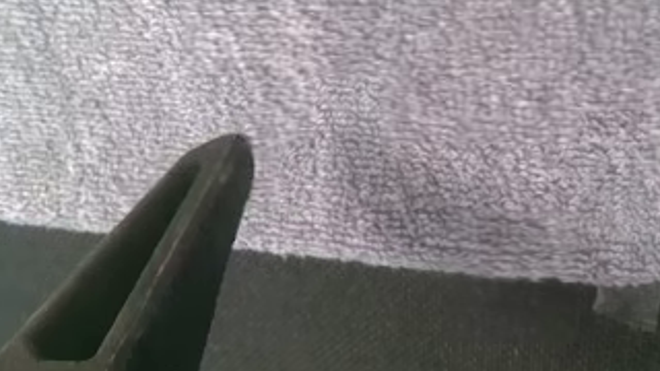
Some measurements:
Query: How far away does the spot at pixel (137, 56) sit from the point where this was shot in centimetres? A rough figure will do.
Result: 16 cm
Query: What's the camera depth reading for the grey towel at pixel (302, 1) in centimetres? A rough figure will do.
Result: 13 cm
Query: Let me check the distance from the spot at pixel (646, 54) to the spot at pixel (355, 320). Report lengths in centimetres. A rough figure will do.
Result: 10 cm
Query: depth of the spot at pixel (355, 320)
Report lengths in centimetres. A rough figure will do.
Result: 17 cm
Query: Give me the depth of the spot at pixel (172, 91). Report lengths in centimetres. A rough figure will do.
Result: 16 cm
Query: Straight-line distance, the grey towel at pixel (302, 1) to the spot at pixel (265, 157) in centimetres? A rough figure will do.
Result: 4 cm
Query: Please report the distance between the lens and the spot at pixel (265, 157). Report lengths in centimetres. A rough figure will do.
Result: 16 cm
